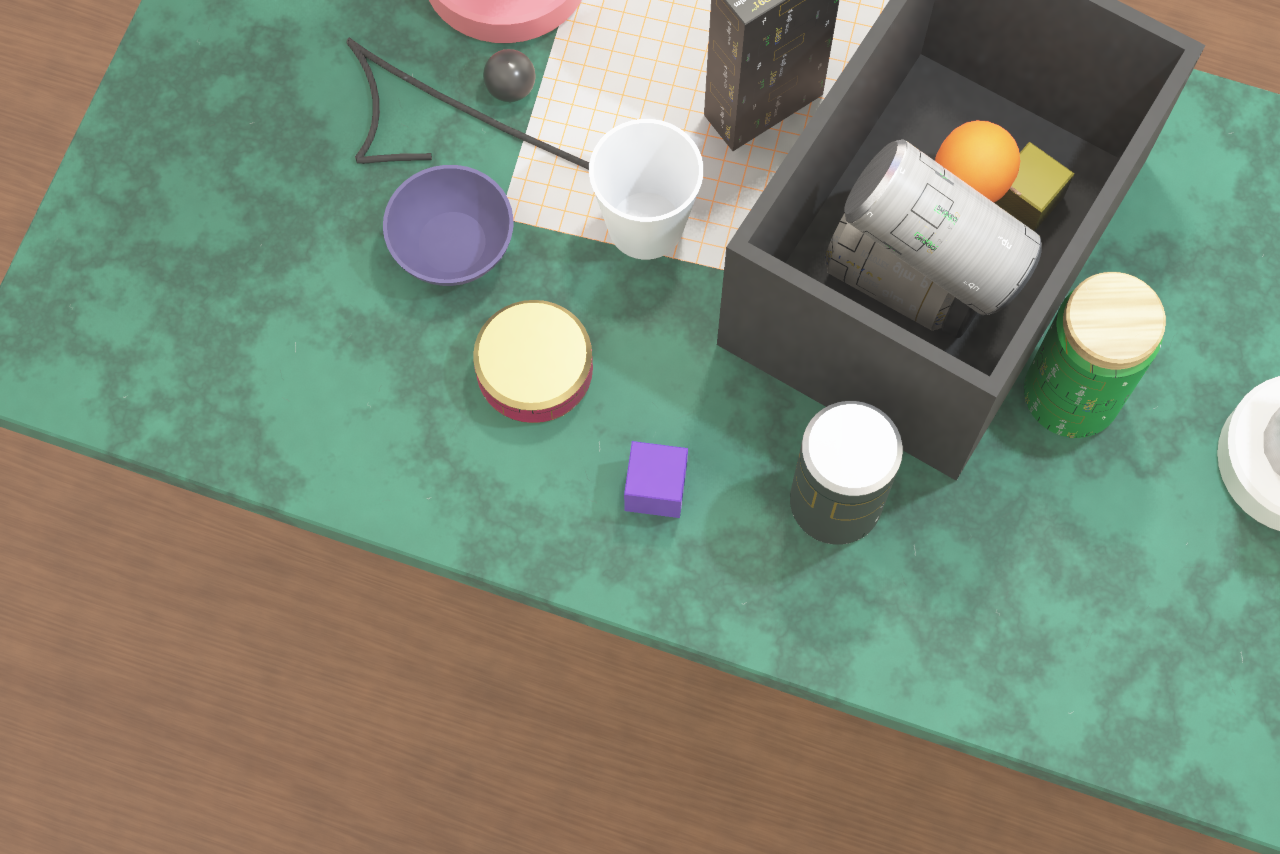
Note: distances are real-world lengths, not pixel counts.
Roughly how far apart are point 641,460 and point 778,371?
0.417 feet

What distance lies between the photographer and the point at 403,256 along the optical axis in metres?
1.466

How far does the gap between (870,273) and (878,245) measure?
2.3cm

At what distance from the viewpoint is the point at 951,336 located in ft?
4.794

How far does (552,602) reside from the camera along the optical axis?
139.8 cm

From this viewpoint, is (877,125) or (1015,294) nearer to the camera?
(1015,294)

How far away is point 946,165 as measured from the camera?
140.2 centimetres

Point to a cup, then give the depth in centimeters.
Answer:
(646, 185), 149.1 centimeters

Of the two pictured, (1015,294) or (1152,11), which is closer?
(1015,294)

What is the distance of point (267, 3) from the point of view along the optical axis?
5.118 feet

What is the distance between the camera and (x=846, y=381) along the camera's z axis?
1.383 meters

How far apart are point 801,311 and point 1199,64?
126.9 centimetres

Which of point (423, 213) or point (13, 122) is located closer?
point (423, 213)

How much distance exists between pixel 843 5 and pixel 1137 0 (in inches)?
39.28

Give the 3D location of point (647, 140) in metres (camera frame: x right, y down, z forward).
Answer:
(0.005, -0.207, 1.441)

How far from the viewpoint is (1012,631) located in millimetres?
1390

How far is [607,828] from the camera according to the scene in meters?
2.092

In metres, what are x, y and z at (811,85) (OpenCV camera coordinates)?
(0.129, -0.257, 1.501)
